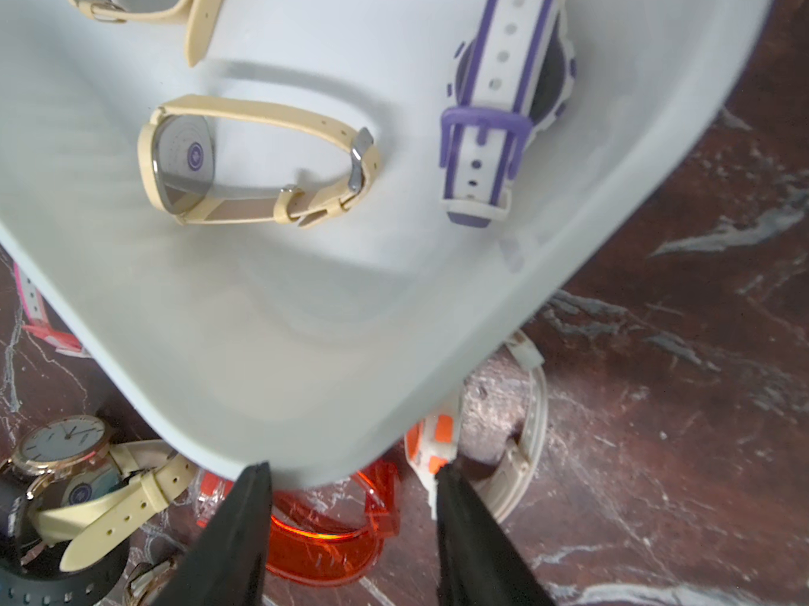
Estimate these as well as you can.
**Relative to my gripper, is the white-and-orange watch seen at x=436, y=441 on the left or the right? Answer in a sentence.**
The white-and-orange watch seen at x=436, y=441 lies to the gripper's right.

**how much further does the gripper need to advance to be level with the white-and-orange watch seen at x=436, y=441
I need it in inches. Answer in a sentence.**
Counting only the direction the gripper points, the white-and-orange watch seen at x=436, y=441 is ahead of the jaw tips by 0.7 inches.

